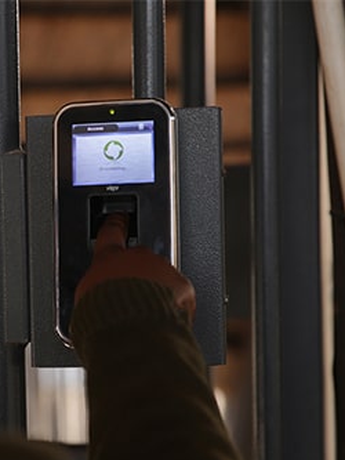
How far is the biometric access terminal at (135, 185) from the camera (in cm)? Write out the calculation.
Edges: (68, 103), (71, 345)
True span ≈ 19.8 cm
Span in the image = √((71 − 68)² + (345 − 103)²) = 242 px
Focal length ≈ 1270 px
Depth = focal length × true span / span in the image = 1270 × 19.8 / 242 = 103.9 cm
